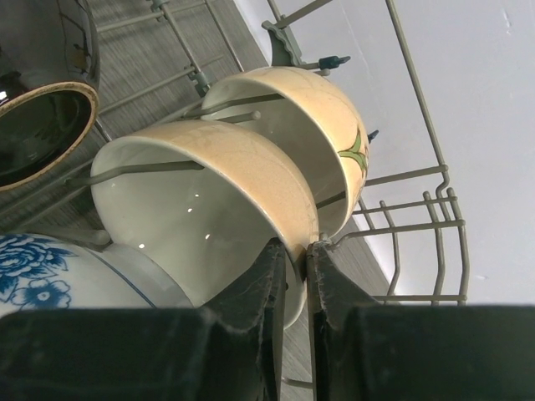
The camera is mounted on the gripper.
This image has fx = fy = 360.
How far should the end effector advance along its axis to be level with the dark bowl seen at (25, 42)? [inches]
Answer:
0.9 inches more.
In this wrist-cam shot, is the dark bowl on the left or the right side of the fingers?
Answer:
Confirmed: left.
